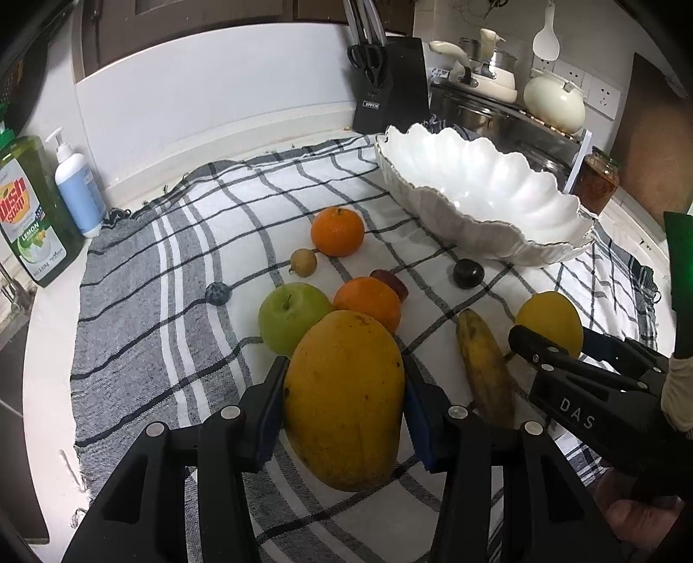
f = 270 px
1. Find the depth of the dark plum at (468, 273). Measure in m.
~0.210 m.
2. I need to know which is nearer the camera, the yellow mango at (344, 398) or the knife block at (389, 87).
The yellow mango.
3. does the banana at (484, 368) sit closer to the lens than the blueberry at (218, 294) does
Yes.
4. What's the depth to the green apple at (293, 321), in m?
~0.149 m.
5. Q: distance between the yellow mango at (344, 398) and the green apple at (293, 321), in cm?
~7.2 cm.
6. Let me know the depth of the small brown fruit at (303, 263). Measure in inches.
~8.4 in.
